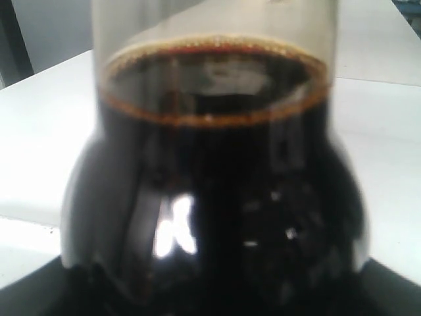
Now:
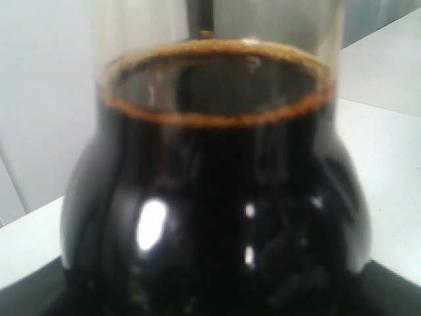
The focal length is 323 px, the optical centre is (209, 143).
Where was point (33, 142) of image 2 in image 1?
out of view
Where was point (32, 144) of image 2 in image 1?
out of view
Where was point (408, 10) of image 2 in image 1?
out of view
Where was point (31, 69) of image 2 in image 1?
out of view
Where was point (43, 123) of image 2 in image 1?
out of view
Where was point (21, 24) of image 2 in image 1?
out of view
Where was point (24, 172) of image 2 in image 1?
out of view
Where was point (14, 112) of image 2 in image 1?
out of view
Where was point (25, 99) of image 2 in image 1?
out of view
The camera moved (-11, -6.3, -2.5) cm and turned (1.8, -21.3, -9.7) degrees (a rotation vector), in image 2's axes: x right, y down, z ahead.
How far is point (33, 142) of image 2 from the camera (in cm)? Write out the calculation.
Match in image 1: out of view, so can't triangulate
Depth: about 80.2 cm
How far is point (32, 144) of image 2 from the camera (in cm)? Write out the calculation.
Match in image 1: out of view, so can't triangulate
Depth: about 80.3 cm
